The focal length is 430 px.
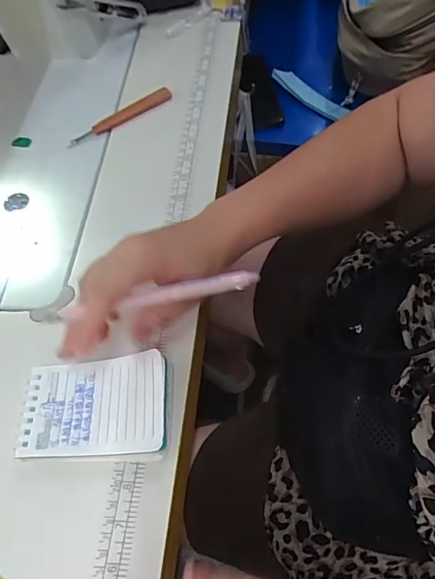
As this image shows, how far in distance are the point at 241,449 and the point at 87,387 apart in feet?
0.82

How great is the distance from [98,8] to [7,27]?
10.3 cm

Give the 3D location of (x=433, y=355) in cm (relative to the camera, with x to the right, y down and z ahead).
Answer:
(15.6, 4.9, 29.1)

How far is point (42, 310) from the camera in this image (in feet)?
1.30

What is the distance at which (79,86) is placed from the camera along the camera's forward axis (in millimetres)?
587

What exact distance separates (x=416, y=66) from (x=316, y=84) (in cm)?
44.1

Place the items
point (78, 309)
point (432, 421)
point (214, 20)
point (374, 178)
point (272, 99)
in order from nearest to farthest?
point (432, 421) → point (78, 309) → point (374, 178) → point (214, 20) → point (272, 99)

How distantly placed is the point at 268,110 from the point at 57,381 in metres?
0.53

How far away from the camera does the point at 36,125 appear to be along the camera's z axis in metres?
0.61

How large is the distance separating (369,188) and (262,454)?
33.2cm

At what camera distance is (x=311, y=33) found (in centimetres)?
93.7

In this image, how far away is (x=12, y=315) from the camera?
0.40m

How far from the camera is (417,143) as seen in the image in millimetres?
373

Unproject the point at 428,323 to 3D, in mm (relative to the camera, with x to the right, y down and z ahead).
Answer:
(163, 28, 312)

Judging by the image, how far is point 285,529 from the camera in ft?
1.33

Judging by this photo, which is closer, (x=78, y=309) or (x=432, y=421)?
(x=432, y=421)

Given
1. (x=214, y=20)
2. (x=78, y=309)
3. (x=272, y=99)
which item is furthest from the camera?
(x=272, y=99)

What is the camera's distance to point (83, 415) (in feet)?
1.07

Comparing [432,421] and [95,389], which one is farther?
[95,389]

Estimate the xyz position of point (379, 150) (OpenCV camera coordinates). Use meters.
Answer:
(0.144, -0.120, 0.377)

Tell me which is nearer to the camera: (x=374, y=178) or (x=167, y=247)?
(x=167, y=247)

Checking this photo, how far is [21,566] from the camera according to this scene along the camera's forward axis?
293 mm

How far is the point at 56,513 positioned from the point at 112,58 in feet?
1.70
